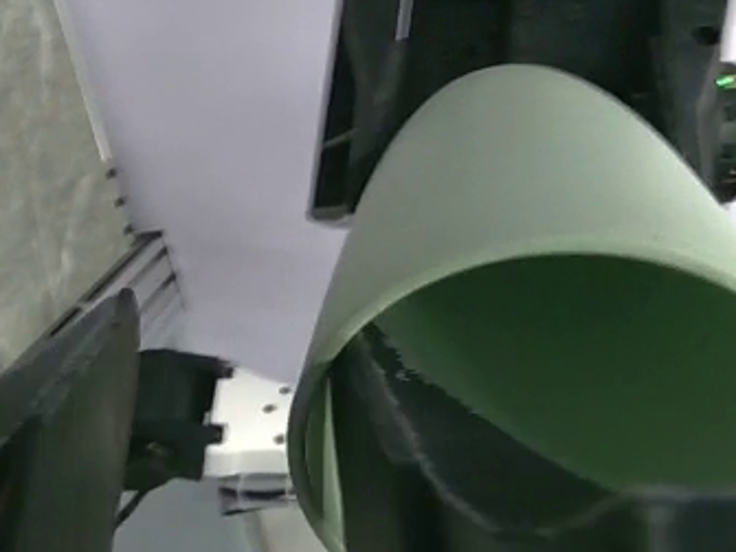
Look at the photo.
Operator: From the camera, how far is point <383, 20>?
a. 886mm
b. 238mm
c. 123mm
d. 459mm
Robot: b
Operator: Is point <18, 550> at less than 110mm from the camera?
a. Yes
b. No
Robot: a
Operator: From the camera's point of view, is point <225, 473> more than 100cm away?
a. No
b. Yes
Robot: a
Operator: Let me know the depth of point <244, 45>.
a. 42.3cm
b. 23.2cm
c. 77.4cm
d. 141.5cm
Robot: c
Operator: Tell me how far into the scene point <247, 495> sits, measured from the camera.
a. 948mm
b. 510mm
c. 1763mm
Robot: a
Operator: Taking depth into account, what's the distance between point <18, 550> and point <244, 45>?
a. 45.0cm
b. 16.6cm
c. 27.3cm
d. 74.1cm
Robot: d
